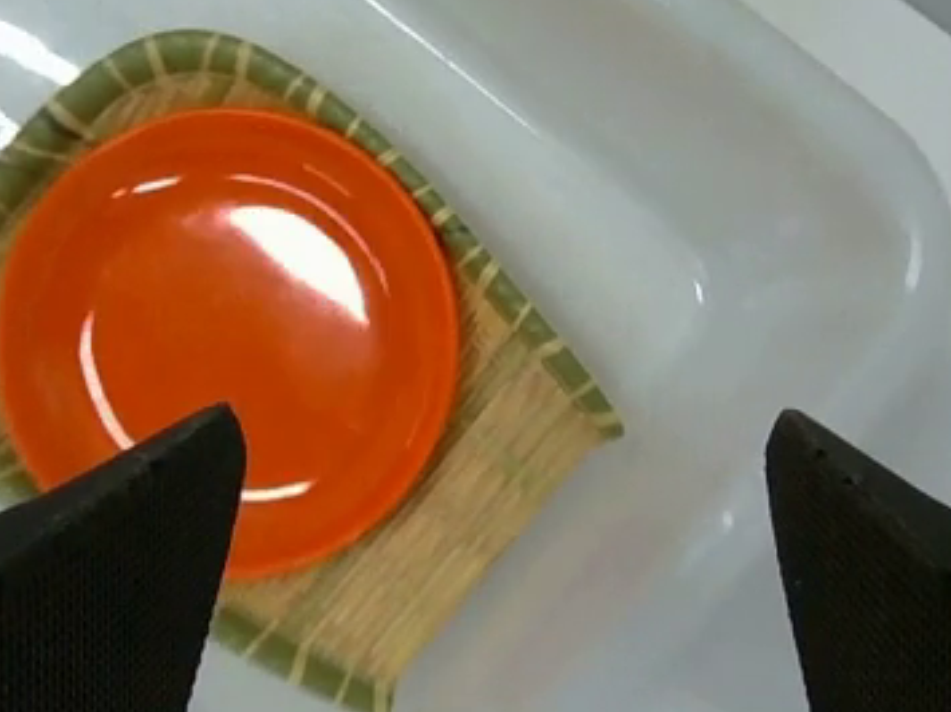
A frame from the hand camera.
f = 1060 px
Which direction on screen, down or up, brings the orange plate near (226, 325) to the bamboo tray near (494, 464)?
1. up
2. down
2.
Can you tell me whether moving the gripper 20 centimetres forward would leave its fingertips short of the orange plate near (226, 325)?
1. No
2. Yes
1.
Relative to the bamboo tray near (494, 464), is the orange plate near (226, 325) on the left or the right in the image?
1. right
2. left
2.
